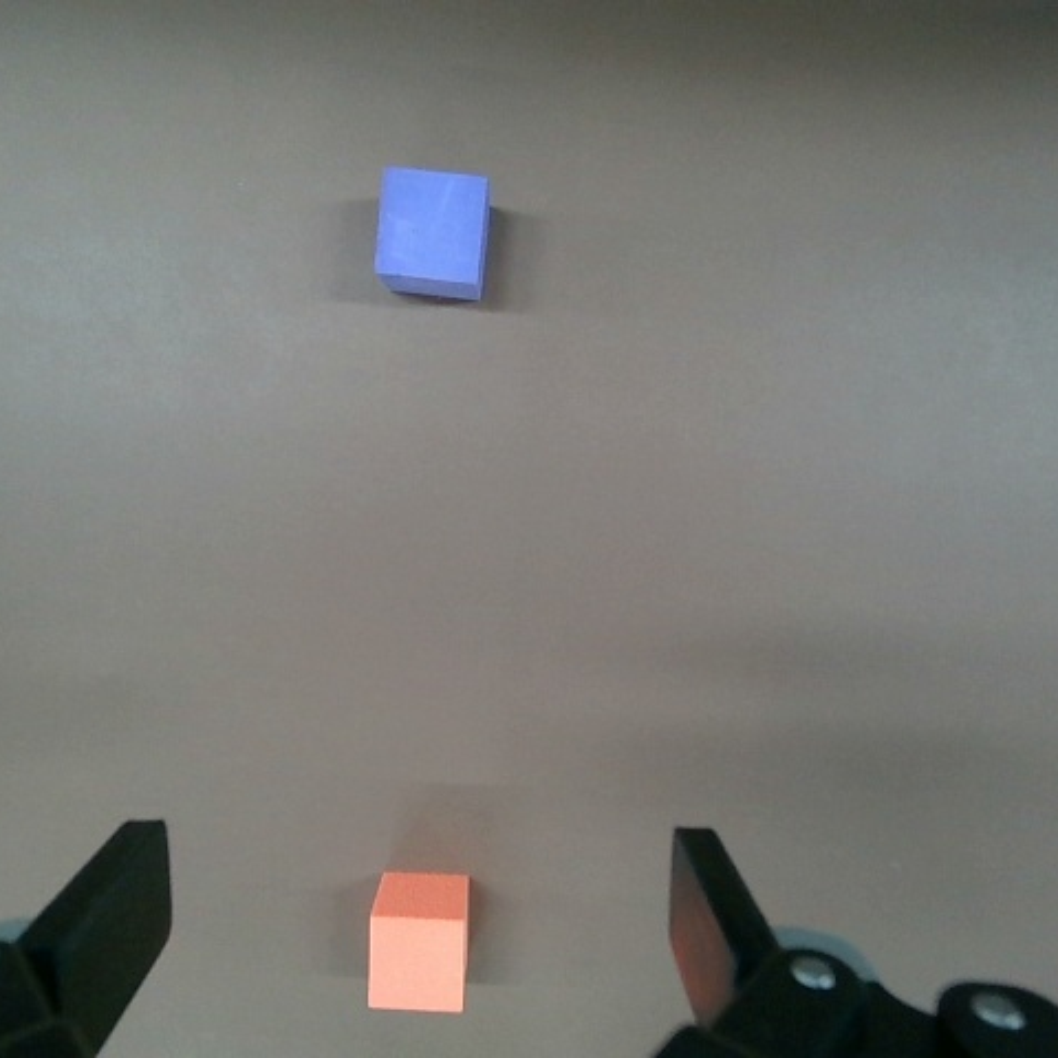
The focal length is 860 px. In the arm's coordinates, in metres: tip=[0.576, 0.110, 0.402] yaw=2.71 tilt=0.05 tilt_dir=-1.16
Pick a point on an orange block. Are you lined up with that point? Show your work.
Orange block: at (422, 909)
Spot straight below the gripper: (482, 570)
Error right in the picture ≈ -0.041 m
Error up in the picture ≈ -0.217 m
Picture right, in the arm's axes = (cos(yaw), sin(yaw)) = (cos(2.71), sin(2.71)) = (-0.908, 0.418)
Picture up, in the arm's axes = (-sin(yaw), cos(yaw)) = (-0.418, -0.908)
Move = error right × picture right + error up × picture up = -0.041 × (-0.908, 0.418) + (-0.217) × (-0.418, -0.908) = (0.128, 0.180) m
Goal = tip + move = (0.576, 0.110) + (0.128, 0.180) = (0.704, 0.290) m
Length of the move = √(0.128² + 0.180²) = 0.221 m
Lined up (within 0.02 m)? 0.221 ≥ 0.02, so no
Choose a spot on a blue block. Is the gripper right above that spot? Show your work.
Blue block: at (430, 241)
Spot straight below the gripper: (482, 570)
Error right in the picture ≈ -0.025 m
Error up in the picture ≈ 0.198 m
Picture right, in the arm's axes = (cos(yaw), sin(yaw)) = (cos(2.71), sin(2.71)) = (-0.908, 0.418)
Picture up, in the arm's axes = (-sin(yaw), cos(yaw)) = (-0.418, -0.908)
Move = error right × picture right + error up × picture up = -0.025 × (-0.908, 0.418) + 0.198 × (-0.418, -0.908) = (-0.060, -0.190) m
Goal = tip + move = (0.576, 0.110) + (-0.060, -0.190) = (0.516, -0.080) m
Length of the move = √((-0.060)² + (-0.190)²) = 0.199 m
Lined up (within 0.02 m)? 0.199 ≥ 0.02, so no
